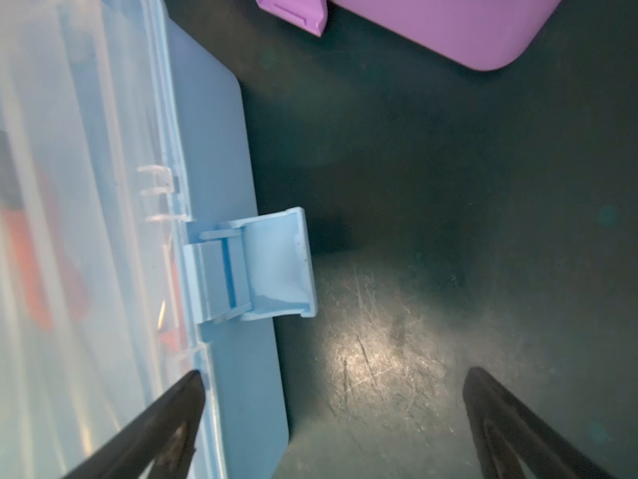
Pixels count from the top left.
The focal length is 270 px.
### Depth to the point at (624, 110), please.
Looks like 0.124 m.

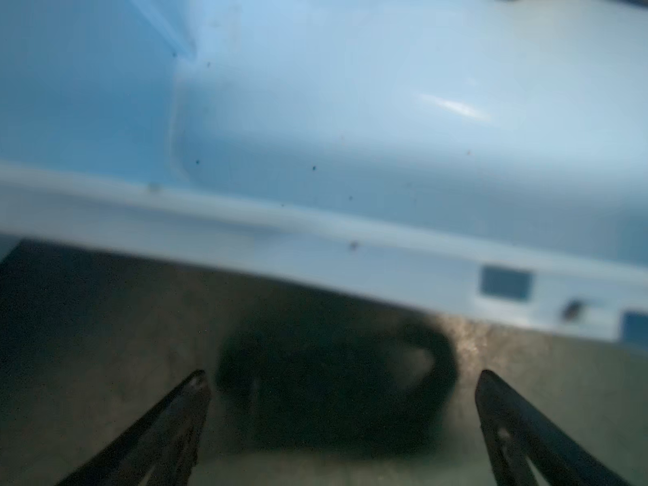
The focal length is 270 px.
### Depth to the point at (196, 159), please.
Looks like 0.102 m.

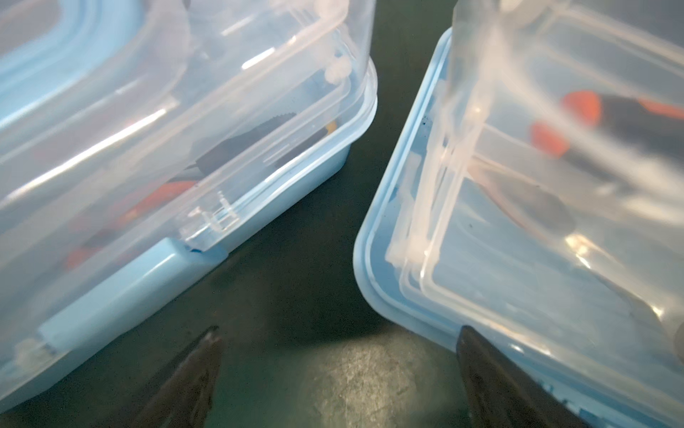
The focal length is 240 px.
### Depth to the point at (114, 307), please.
Looks like 0.087 m.

